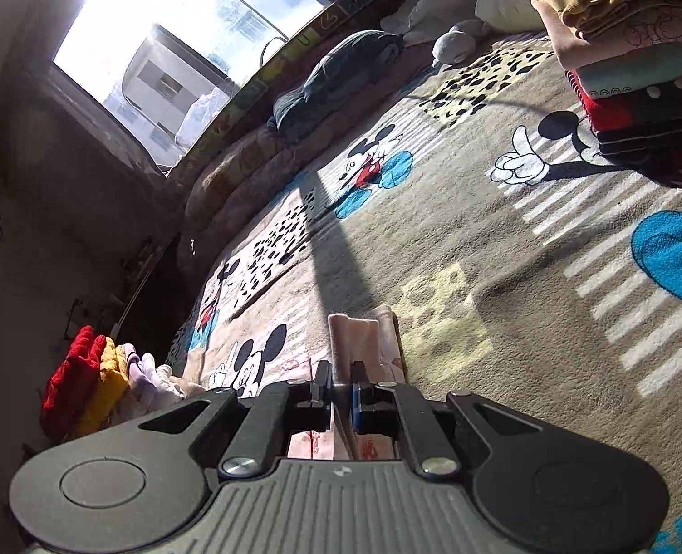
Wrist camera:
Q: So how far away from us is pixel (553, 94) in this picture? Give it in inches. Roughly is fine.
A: approx. 14 inches
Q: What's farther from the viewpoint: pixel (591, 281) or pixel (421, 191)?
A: pixel (421, 191)
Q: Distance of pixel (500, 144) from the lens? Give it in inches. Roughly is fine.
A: approx. 16 inches
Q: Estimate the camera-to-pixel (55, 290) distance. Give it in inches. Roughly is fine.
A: approx. 59 inches
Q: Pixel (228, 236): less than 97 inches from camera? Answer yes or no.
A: yes
